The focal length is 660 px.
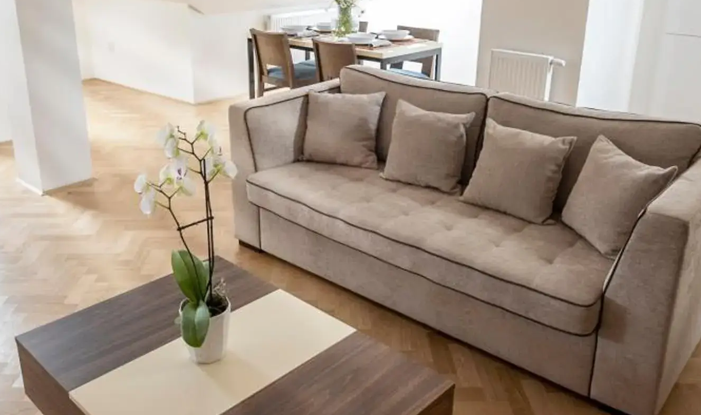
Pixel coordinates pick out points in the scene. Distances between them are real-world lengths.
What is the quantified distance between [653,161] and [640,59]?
248 cm

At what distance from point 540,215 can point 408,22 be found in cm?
479

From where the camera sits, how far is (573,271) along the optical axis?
2208mm

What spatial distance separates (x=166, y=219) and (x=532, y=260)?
213cm

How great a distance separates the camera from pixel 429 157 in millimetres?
2897

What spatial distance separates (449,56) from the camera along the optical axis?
672 cm

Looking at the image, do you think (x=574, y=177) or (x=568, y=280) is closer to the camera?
(x=568, y=280)

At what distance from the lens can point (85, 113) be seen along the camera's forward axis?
4334mm

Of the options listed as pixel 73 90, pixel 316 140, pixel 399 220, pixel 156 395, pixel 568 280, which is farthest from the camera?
pixel 73 90

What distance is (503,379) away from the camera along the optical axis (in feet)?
7.91

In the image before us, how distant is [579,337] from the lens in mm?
2180

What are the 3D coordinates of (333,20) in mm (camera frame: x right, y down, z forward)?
(-172, -1856, 6526)

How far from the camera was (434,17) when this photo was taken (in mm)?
6693

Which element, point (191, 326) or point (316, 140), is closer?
point (191, 326)

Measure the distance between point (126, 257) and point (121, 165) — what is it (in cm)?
149

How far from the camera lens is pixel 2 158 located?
15.2 ft

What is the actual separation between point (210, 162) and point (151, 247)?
72.0 inches

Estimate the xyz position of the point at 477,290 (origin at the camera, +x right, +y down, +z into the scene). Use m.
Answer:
(0.44, 0.29, 2.34)

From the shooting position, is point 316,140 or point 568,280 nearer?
point 568,280

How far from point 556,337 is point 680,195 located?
0.60 m

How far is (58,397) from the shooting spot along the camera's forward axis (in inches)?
68.8

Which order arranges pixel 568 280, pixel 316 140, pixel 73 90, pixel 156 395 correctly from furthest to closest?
1. pixel 73 90
2. pixel 316 140
3. pixel 568 280
4. pixel 156 395

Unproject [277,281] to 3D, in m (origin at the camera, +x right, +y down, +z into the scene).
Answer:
(-0.34, 0.34, 3.06)
